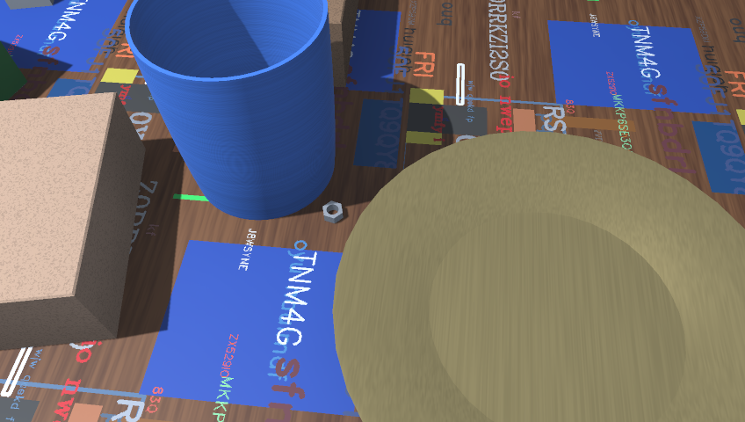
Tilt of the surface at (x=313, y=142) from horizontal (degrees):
88°
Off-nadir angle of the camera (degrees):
34°
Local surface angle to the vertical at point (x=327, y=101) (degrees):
1°
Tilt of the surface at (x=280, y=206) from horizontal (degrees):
86°
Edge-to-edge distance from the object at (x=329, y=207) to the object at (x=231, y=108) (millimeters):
8 millimetres
